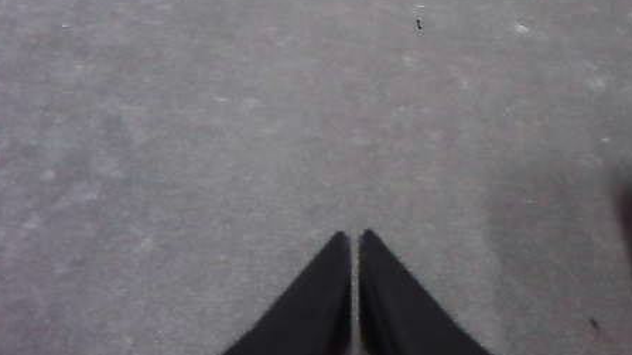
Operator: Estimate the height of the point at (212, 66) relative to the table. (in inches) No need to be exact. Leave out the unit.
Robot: 0
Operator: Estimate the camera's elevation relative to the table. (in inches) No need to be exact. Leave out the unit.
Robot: 8
